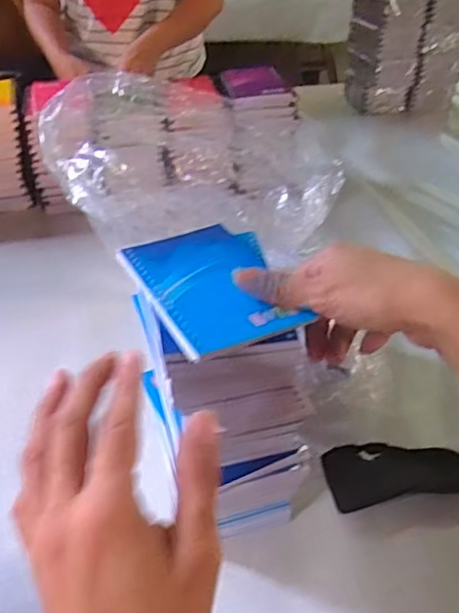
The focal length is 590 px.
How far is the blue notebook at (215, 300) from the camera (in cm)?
38.4
